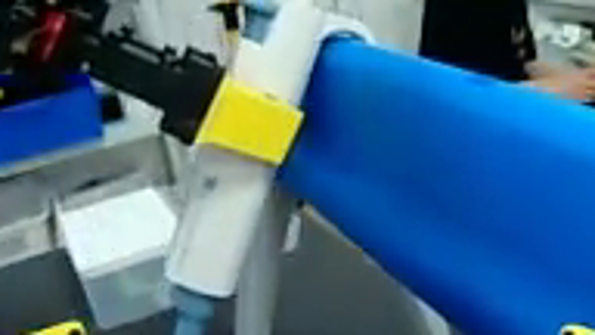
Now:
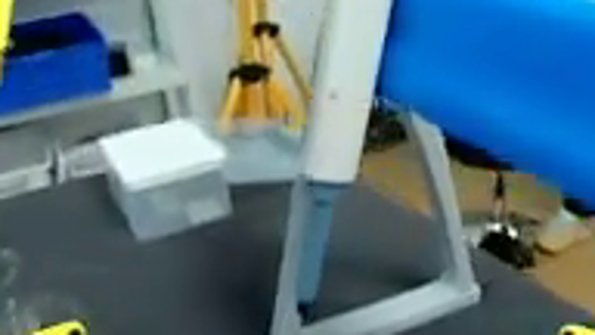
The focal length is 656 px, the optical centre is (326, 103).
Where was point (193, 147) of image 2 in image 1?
[154, 225]
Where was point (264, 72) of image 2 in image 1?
hidden
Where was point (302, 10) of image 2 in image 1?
hidden
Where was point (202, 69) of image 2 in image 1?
hidden
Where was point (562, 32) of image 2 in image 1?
[534, 170]
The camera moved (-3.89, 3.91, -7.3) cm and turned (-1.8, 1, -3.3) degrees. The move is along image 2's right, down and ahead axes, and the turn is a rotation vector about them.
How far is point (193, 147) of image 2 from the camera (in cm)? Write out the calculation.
In image 1: (154, 225)
Lens distortion: too large to triangulate
Depth by eye: about 64.6 cm
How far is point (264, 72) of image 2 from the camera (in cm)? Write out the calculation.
In image 1: hidden, so can't triangulate
Depth by eye: about 193.6 cm
